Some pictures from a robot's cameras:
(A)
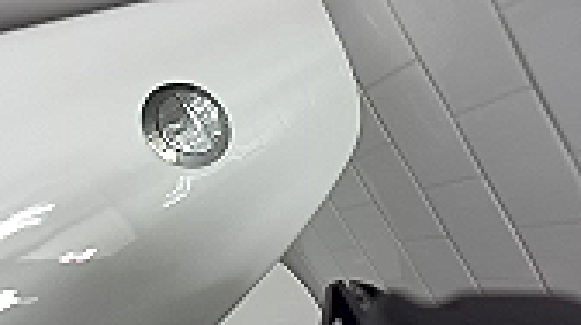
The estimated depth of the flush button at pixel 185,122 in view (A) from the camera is 20.0 centimeters.
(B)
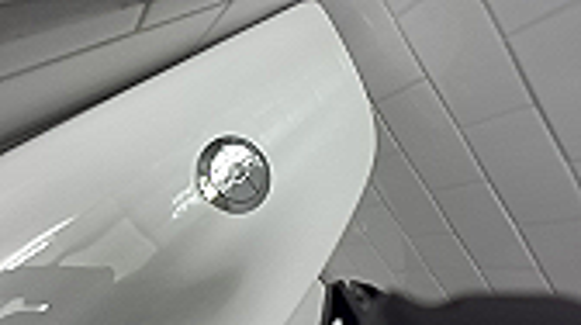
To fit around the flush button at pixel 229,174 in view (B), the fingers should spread 5.4 centimeters.
